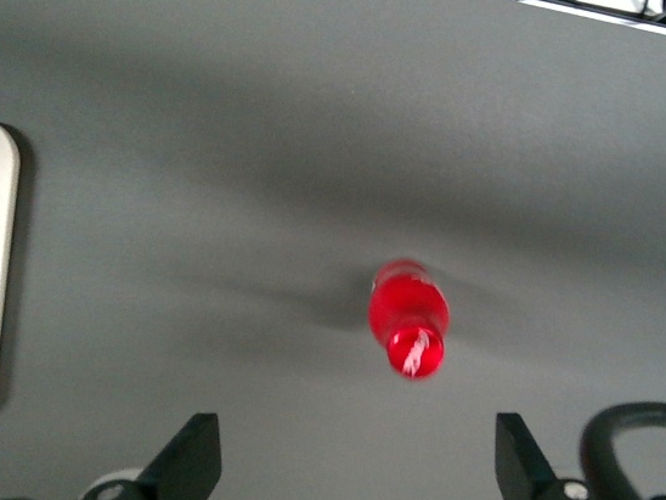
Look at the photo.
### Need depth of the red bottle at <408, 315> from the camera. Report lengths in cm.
24.3 cm

